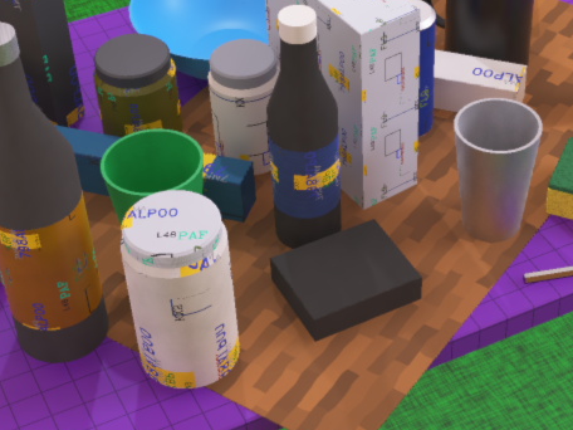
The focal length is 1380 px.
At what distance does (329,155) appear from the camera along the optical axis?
1.173 m

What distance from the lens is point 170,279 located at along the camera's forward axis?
1.033 m

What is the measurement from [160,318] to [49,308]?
102mm

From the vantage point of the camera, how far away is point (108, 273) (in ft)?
4.029

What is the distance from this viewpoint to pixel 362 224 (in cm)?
121.7

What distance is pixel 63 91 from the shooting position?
4.454 feet

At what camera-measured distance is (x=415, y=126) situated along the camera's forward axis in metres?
1.246

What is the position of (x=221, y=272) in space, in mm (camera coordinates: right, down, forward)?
(-49, 44, 1057)

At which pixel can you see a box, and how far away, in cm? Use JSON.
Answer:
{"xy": [34, 20], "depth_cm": 128.8}

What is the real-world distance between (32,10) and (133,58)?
0.100m

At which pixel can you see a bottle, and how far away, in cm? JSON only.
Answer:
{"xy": [303, 137], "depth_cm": 114.8}

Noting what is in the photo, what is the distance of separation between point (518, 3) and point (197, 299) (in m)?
0.493

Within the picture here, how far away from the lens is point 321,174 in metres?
1.179

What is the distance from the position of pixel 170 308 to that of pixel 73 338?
12.3 centimetres

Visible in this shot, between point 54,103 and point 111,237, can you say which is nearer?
point 111,237

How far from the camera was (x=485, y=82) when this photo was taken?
134.2cm

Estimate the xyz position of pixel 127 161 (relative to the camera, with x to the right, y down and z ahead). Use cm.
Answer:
(-13.7, -4.6, 120.8)
